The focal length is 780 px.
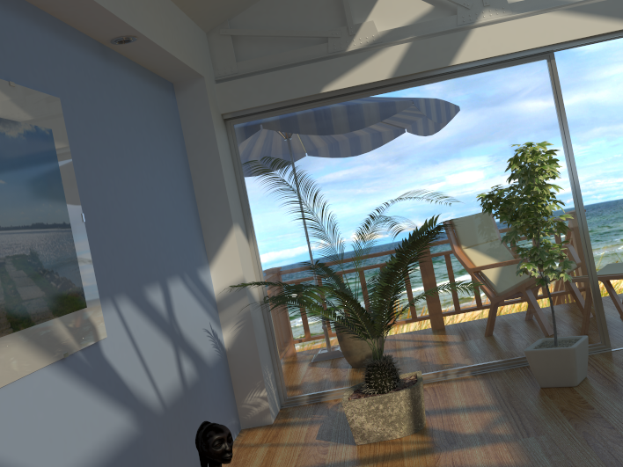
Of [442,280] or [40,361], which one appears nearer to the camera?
[40,361]

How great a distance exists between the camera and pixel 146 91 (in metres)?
4.23

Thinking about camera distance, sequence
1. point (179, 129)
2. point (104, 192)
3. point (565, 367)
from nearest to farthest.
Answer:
point (104, 192) < point (565, 367) < point (179, 129)

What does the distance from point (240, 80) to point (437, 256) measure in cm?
174

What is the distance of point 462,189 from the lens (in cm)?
512

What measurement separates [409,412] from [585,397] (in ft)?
3.08

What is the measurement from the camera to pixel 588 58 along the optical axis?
11.3m

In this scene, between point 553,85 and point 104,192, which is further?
point 553,85

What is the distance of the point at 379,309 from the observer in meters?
4.13

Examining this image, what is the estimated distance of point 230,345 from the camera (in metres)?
4.88

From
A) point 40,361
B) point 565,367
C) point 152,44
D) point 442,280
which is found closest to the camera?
point 40,361

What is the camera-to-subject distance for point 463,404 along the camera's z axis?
4.45 metres

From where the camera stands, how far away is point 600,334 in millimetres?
5061

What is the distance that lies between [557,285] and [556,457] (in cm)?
193

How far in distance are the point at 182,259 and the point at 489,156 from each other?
84.3 inches

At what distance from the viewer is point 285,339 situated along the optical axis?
17.3 feet

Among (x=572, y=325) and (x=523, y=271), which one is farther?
(x=572, y=325)

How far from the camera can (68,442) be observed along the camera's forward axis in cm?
255

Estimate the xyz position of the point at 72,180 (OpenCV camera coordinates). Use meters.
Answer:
(-0.91, -0.20, 2.97)

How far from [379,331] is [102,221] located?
5.72 ft

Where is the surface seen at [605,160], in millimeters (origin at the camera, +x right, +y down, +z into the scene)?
(4286, -1064, 11309)

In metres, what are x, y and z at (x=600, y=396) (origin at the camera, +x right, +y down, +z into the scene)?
(1.52, 0.85, 4.10)

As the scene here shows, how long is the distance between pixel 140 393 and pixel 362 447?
131 centimetres
